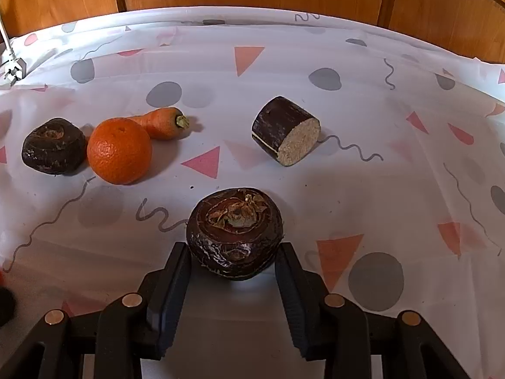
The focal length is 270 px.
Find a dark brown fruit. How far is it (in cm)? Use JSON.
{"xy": [234, 227], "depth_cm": 11.0}
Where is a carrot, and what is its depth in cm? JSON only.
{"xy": [164, 123], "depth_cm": 16.4}
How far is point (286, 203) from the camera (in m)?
0.144
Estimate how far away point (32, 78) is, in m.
0.237
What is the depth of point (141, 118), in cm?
17.2
